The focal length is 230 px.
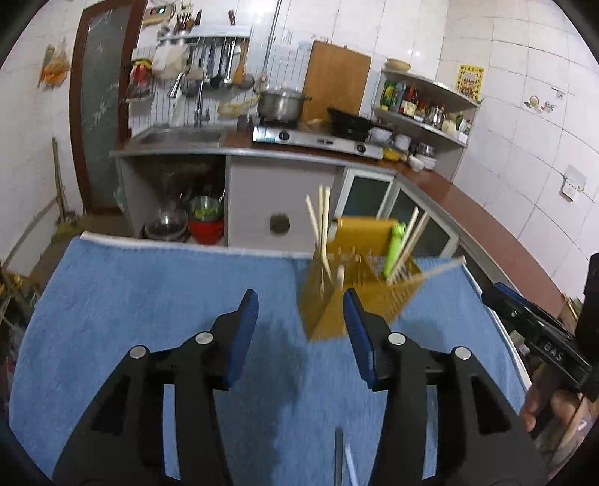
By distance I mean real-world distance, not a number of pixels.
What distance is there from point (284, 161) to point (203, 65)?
2.802 ft

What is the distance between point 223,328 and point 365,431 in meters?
0.28

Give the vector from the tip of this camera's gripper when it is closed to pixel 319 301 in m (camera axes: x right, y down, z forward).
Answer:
(0.025, 0.045, 0.154)

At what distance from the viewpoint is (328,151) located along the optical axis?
112.2 cm

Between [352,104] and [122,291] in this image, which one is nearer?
[122,291]

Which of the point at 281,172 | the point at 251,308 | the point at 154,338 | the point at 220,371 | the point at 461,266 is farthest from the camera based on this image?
the point at 281,172

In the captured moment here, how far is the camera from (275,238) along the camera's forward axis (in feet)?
4.56

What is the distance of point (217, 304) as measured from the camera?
13.04 inches

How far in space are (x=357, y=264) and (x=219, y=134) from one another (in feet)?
3.64

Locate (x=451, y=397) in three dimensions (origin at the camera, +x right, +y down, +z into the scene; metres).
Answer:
(0.048, 0.050, 0.047)

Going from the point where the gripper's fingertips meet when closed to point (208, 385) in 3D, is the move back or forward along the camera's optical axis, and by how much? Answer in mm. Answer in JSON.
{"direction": "back", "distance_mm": 73}

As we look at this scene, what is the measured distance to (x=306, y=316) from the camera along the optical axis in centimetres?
32.3

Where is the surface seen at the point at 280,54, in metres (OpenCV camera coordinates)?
(-0.121, -1.175, 1.125)

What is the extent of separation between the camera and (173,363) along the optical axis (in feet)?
0.21

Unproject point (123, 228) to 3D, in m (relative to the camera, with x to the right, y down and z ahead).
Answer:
(-1.380, -0.075, 1.431)

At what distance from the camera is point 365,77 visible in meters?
1.29

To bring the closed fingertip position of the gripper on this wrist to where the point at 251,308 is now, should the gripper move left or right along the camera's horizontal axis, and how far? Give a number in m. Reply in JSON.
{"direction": "left", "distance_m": 0.023}

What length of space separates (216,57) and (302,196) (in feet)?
3.38

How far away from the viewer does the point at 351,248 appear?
0.32 m

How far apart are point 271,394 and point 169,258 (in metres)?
0.29

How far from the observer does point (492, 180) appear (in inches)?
40.34

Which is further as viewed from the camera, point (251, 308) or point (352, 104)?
point (352, 104)

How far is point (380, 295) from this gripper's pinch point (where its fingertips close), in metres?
0.19

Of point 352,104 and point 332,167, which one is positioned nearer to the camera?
point 332,167

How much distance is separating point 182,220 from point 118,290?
1.09m

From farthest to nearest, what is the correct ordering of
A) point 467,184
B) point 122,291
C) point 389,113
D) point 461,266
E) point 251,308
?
1. point 389,113
2. point 467,184
3. point 461,266
4. point 122,291
5. point 251,308

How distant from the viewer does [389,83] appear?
4.263 ft
